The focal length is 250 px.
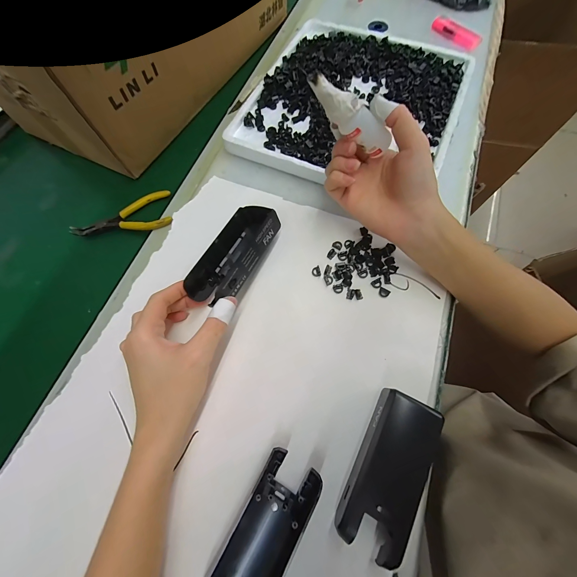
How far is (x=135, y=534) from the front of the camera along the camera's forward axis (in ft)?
0.53

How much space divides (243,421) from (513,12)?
4.445ft

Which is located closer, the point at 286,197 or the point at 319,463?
the point at 319,463

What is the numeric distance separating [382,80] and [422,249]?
0.901ft

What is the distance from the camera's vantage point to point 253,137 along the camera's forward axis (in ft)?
1.03

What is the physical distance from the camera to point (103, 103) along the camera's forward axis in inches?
10.10

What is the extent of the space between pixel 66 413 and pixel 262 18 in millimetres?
582

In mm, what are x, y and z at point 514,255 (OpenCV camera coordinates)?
(880, -129, 986)

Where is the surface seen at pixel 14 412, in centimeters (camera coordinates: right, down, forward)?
(-29.1, 13.2, 27.0)

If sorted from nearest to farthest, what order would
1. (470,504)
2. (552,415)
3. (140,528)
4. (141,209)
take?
(140,528) < (470,504) < (552,415) < (141,209)

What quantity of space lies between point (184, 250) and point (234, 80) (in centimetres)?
29.8

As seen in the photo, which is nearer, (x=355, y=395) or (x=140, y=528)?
(x=140, y=528)

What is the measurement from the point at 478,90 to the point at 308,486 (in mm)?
520

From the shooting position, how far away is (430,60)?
34.7cm

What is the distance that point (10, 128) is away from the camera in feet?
1.21

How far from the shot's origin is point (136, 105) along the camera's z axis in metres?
0.28

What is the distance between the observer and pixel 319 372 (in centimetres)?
23.6

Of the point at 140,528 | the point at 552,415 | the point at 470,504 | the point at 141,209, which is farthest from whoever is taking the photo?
the point at 141,209

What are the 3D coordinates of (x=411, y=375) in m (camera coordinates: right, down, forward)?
(0.110, 0.078, 0.226)

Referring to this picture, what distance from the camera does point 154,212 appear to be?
1.015 ft

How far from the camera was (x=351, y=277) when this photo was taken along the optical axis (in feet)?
0.84

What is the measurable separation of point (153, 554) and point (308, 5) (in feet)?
2.42

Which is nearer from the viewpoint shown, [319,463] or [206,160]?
[319,463]
